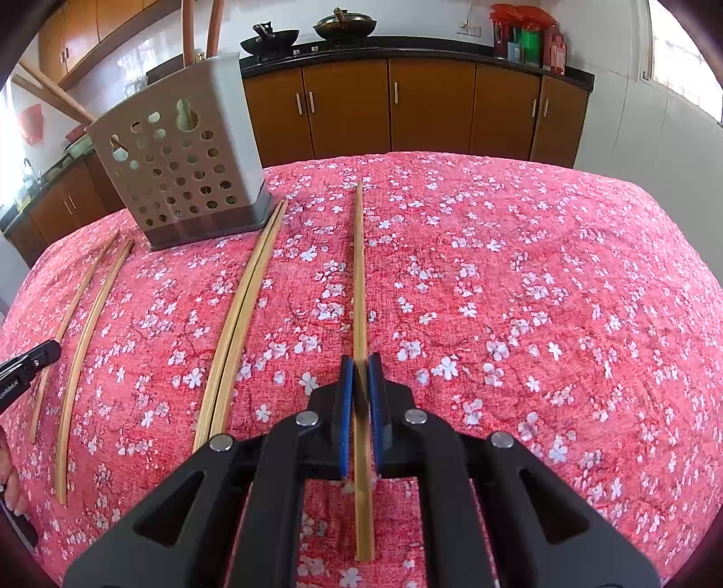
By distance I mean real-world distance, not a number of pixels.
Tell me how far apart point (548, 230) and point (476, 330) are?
0.135 meters

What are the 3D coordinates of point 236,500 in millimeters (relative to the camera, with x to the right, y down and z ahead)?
(-31, 51, 49)

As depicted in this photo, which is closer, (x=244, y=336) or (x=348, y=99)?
(x=244, y=336)

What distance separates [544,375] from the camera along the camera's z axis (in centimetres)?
11.6

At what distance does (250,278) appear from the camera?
0.557ft

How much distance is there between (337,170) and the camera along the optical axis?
271mm

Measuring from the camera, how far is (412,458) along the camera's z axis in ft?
0.205

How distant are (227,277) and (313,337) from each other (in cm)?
8.2

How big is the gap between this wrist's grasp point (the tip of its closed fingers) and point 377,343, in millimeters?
16

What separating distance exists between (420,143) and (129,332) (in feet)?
4.599

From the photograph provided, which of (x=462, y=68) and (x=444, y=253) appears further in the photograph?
(x=462, y=68)

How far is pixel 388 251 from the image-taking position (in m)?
0.184

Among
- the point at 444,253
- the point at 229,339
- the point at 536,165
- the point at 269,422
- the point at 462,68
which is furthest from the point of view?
the point at 462,68

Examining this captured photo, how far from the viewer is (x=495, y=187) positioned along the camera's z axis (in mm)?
241

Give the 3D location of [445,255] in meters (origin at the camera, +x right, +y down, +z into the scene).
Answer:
(0.055, -0.025, 0.178)

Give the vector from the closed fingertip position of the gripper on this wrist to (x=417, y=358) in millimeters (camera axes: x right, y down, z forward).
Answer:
(26, -5, 2)

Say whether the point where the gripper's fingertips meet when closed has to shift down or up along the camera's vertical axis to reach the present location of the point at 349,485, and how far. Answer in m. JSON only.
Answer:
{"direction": "down", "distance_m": 0.041}

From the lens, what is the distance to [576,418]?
0.097m

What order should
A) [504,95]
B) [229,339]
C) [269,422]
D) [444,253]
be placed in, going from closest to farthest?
[269,422]
[229,339]
[444,253]
[504,95]

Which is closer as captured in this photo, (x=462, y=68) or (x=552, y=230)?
(x=552, y=230)

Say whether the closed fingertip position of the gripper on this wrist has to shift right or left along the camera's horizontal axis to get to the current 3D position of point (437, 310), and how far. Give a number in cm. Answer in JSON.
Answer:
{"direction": "right", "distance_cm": 4.0}

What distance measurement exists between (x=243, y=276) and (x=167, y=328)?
0.064m

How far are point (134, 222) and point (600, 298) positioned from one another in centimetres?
47.8

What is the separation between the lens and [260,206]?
211 mm

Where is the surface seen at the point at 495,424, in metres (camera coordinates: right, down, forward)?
(0.060, 0.058, 0.104)

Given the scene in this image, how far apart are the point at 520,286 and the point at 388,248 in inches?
3.59

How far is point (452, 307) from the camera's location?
0.149 metres
